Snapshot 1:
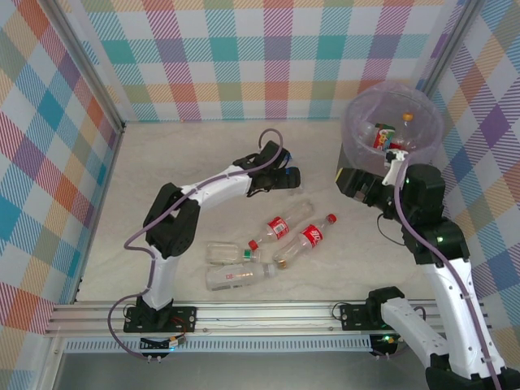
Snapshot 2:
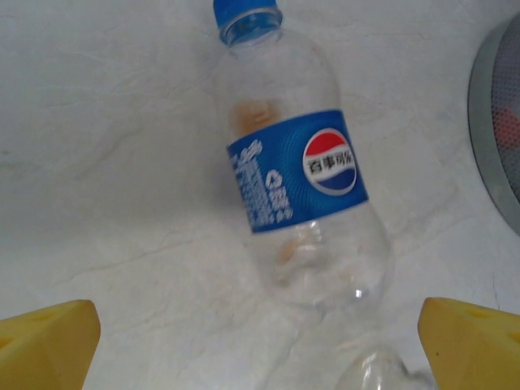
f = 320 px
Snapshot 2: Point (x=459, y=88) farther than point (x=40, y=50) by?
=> By about 83 mm.
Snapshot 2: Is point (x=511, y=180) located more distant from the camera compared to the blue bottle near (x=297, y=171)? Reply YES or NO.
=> YES
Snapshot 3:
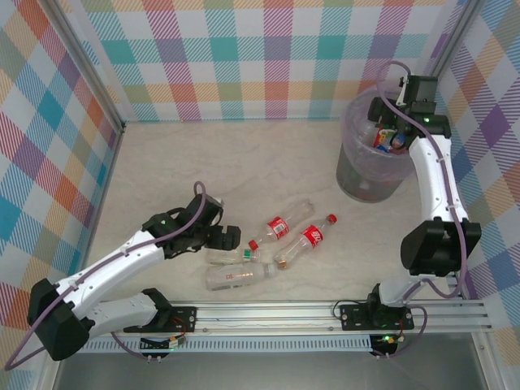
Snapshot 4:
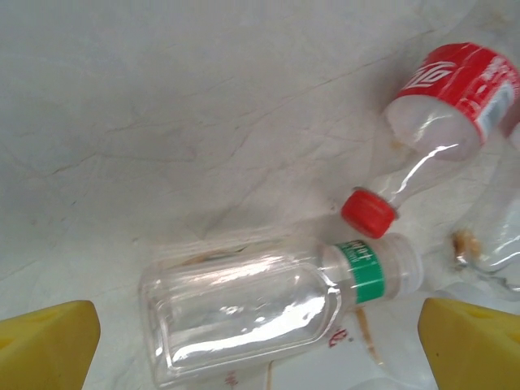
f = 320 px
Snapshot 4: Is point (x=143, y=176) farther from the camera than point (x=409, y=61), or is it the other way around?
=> point (x=409, y=61)
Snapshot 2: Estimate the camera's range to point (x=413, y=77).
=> Its depth is about 224 mm.
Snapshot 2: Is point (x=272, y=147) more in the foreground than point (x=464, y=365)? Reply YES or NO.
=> NO
